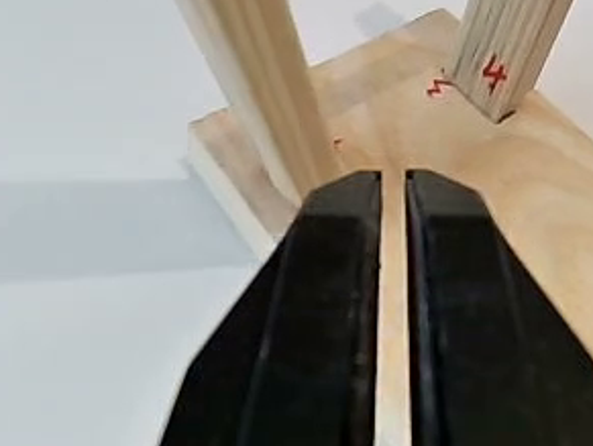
1. At what distance from the camera does the spot at pixel (153, 273) appear? (in cm)
24.5
2. I wonder if the spot at pixel (388, 39) is further away from the camera than the spot at pixel (249, 292). Answer yes or no.
yes
3. Quick sanity check: the spot at pixel (204, 373) more than 3 cm out from the camera? Answer yes or no.
yes
4. how far away is the spot at pixel (536, 104) from the camera in this shot
(in cm)
24.1
